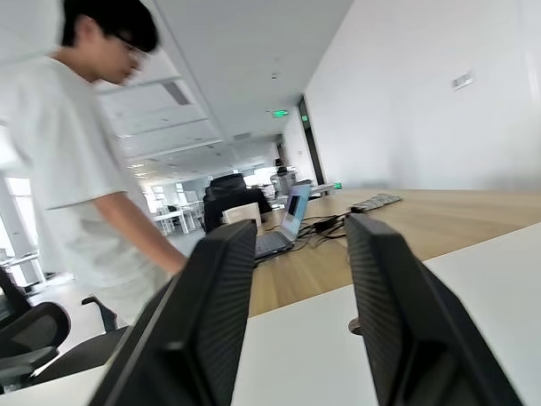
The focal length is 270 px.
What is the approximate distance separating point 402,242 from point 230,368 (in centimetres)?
5.6

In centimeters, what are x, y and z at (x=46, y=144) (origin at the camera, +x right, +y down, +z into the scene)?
(-52.5, -13.7, 66.1)

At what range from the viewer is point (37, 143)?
2.166ft

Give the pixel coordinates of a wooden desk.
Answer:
[405,218]

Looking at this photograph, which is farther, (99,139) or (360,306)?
(99,139)

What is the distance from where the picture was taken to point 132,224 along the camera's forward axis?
2.318 ft

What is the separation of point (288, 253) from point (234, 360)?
2.662ft

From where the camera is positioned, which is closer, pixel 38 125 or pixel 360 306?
pixel 360 306

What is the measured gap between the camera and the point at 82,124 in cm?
68.4

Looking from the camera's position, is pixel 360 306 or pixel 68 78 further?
pixel 68 78

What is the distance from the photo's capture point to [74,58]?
0.750m

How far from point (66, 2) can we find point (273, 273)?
88.8 cm

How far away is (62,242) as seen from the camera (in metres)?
0.724

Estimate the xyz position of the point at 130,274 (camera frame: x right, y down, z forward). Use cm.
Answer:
(-39.2, 20.0, 76.5)

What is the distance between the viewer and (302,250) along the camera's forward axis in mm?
865

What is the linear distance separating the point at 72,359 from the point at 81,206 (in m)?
0.513

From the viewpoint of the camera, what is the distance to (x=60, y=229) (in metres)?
0.713

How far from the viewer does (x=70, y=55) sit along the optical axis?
74.9 cm
